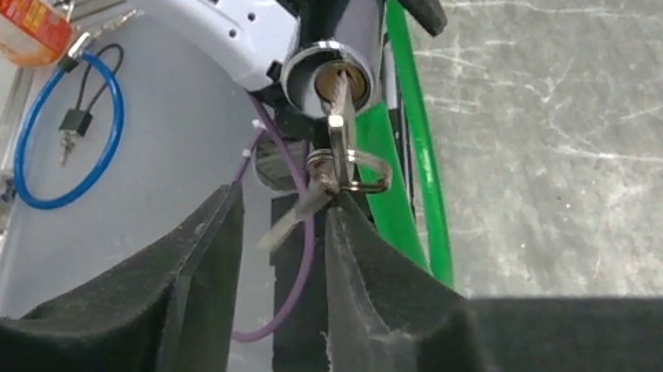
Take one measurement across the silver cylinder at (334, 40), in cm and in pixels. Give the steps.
Real span ≈ 1.9 cm
Endpoints: (298, 39), (382, 43)
Span in the image = √((382 - 298)² + (43 - 39)²) = 84 px
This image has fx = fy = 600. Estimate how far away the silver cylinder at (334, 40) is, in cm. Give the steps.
Depth = focal length × real span / span in the image = 600 × 1.9 / 84 = 13.6 cm
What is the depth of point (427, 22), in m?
0.173
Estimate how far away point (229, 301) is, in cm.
12.5
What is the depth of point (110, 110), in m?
0.740
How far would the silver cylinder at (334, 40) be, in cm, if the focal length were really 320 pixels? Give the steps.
Depth = focal length × real span / span in the image = 320 × 1.9 / 84 = 7.2 cm
